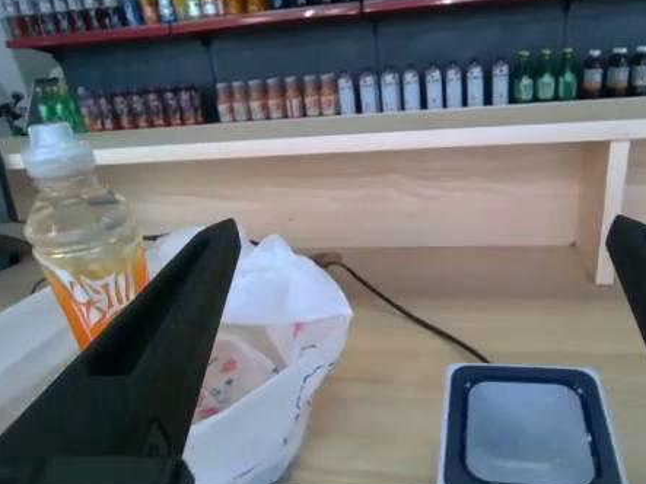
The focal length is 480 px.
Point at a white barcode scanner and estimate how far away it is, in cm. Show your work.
Position in the image: (532, 426)
Endpoints: (442, 427), (611, 432)
Size in the image = √((611 − 442)² + (432 − 427)²) = 169 px
Real size ≈ 9.2 cm
Distance from the camera = focal length × real size ÷ size in the image = 480 × 9.2 ÷ 169 = 26.1 cm
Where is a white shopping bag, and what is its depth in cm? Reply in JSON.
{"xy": [270, 333], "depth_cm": 40.0}
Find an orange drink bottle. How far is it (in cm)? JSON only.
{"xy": [80, 239], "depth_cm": 32.1}
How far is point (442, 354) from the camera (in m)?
0.438
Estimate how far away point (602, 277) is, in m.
0.523
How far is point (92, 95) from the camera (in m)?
1.966
